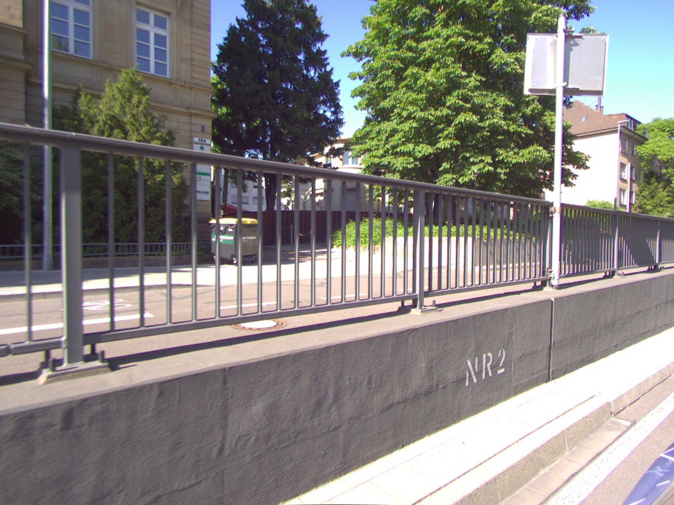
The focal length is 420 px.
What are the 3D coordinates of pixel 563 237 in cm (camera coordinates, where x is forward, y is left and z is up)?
(507, -275, 17)

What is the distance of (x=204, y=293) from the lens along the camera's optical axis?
7.51 meters

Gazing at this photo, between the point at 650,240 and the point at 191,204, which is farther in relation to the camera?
the point at 191,204

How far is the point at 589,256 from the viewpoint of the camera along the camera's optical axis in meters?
5.71

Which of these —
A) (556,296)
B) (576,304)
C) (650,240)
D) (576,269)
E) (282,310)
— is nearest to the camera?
(556,296)

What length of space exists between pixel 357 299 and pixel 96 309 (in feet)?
13.2

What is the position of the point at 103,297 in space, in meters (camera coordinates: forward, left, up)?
(6.94, 3.87, -0.71)

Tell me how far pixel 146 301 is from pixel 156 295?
26.8 inches

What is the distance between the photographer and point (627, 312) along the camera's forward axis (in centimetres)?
565

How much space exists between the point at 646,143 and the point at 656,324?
48.9 metres

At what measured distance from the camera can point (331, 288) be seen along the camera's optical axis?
8.48 m

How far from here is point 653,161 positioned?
53118 millimetres

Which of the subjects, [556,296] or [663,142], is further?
[663,142]

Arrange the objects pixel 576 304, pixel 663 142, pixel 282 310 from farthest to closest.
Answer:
pixel 663 142
pixel 282 310
pixel 576 304

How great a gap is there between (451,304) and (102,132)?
6.21 metres

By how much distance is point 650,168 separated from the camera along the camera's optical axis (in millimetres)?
48075

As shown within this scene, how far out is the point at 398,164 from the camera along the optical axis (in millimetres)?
16161

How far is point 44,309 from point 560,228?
22.8ft

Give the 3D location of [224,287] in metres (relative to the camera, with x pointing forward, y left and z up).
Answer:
(8.24, 2.22, -0.67)

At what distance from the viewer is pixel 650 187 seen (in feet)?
159

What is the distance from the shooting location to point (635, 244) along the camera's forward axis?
23.2 feet

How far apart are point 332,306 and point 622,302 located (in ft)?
13.2

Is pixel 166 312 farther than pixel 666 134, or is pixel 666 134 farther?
pixel 666 134
